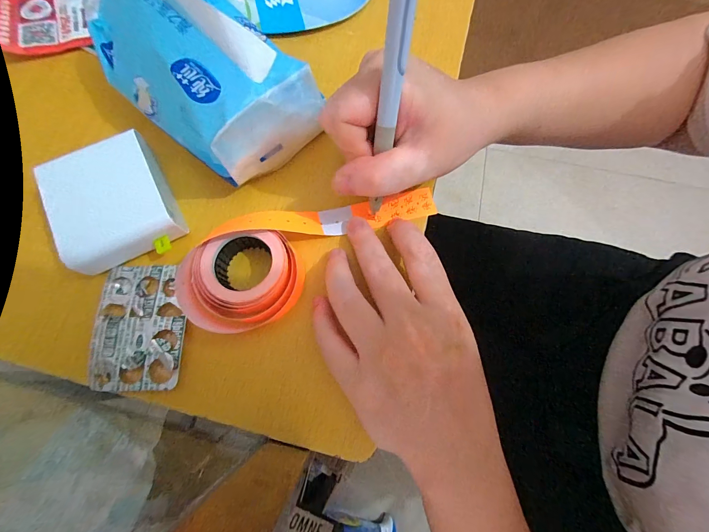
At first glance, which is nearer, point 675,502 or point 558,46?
point 675,502

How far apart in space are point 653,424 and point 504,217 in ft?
3.046

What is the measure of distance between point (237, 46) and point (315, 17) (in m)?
0.140

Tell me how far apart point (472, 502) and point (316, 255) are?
7.02 inches

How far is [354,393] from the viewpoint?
0.173 meters

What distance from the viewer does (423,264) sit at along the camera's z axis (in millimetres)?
187

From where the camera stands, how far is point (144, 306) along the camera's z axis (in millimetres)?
203

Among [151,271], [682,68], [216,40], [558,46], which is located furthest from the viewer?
[558,46]

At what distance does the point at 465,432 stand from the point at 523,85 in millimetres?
220

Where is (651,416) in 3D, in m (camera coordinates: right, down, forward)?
(0.203, 0.103, 0.218)

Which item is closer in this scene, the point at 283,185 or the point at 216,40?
the point at 216,40

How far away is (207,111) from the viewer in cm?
17.5

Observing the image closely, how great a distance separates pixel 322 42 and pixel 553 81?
0.182 meters

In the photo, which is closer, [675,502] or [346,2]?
[675,502]

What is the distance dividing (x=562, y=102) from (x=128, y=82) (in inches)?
11.52

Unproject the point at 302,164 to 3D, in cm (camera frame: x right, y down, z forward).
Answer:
(-3.9, -7.5, 23.8)

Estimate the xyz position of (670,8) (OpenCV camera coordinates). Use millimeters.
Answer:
(796, -648, 805)

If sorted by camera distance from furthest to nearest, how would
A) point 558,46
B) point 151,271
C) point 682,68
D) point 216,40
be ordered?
1. point 558,46
2. point 682,68
3. point 151,271
4. point 216,40

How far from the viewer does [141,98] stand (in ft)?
0.691

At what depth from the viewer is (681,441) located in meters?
0.192

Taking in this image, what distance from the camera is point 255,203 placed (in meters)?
0.231

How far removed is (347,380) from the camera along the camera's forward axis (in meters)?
0.173

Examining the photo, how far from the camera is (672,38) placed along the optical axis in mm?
237
